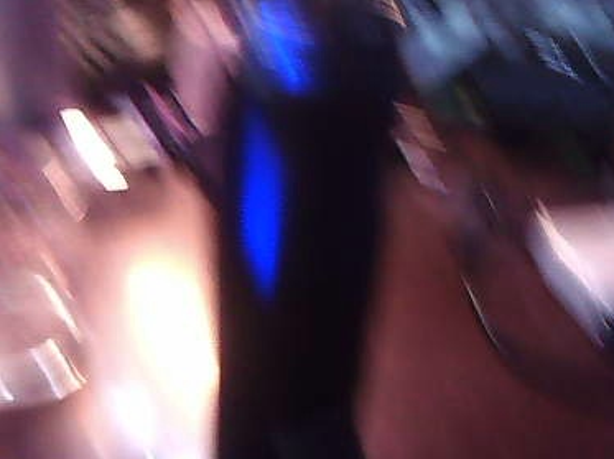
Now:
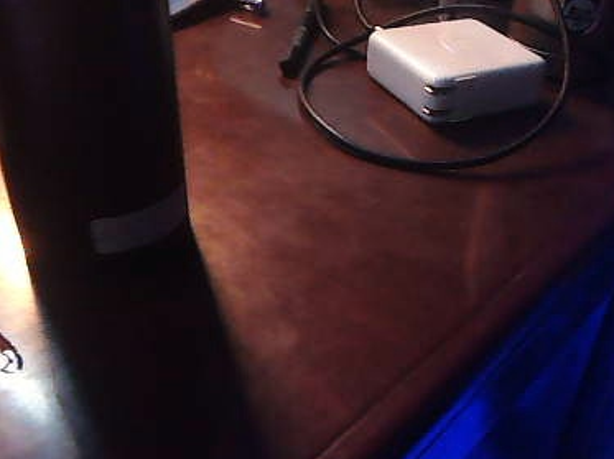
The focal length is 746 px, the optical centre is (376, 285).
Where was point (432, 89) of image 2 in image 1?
[607, 320]
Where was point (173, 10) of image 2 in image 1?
hidden
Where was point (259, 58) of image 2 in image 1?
[435, 245]
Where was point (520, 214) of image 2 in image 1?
out of view
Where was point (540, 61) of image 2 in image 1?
out of view
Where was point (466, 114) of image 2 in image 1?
out of view
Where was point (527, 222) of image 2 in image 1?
out of view
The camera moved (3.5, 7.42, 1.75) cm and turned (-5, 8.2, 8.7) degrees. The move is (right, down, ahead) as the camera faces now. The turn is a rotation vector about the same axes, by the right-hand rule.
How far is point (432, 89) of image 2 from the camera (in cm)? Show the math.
Match in image 1: (607, 320)
Lens distortion: small
Corrected for the turn = (607, 320) rotated by (5, -8.2, -8.7) degrees = (492, 229)
Parallax in y = 229 - 89 = 140 px
Pixels from centre = 229 - 285 = -56 px
Depth = (focal length * move down - pixels from centre * move ahead) / parallax = (746 * 7.42 - (-56) * 1.75) / 140 = (5535.32 - (-98)) / 140 = 5633.32 / 140 = 40.2 cm
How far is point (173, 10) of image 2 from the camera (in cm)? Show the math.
Match in image 1: hidden, so can't triangulate
Depth by eye ≈ 50.0 cm
